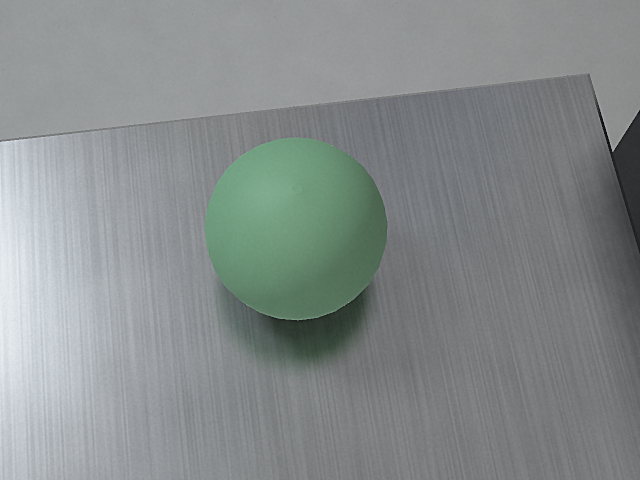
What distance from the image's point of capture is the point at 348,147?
35.4 cm

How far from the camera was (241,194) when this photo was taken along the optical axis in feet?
0.944

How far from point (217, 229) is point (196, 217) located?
5.0 centimetres

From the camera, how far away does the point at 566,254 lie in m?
0.340

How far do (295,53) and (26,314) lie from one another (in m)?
1.152

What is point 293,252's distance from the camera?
282mm

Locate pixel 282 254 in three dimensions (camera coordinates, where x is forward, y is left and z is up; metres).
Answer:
(0.282, 0.011, -0.004)

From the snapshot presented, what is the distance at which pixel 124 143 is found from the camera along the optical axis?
1.153 feet

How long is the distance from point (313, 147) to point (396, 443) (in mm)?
97

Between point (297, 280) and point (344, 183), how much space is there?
3.1 cm

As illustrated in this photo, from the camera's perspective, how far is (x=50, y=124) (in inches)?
54.32

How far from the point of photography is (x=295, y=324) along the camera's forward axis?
1.073 ft

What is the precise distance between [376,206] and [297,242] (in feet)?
0.097

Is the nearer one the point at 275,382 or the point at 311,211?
the point at 311,211

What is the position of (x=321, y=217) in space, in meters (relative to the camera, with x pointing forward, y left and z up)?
(0.282, 0.000, 0.006)

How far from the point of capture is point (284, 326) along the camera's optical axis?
0.327m

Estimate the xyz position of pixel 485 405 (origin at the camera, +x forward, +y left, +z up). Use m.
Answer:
(0.318, -0.053, -0.053)

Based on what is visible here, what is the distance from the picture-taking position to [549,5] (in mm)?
1485

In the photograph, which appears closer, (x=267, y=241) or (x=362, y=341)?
(x=267, y=241)

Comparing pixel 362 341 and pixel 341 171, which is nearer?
pixel 341 171
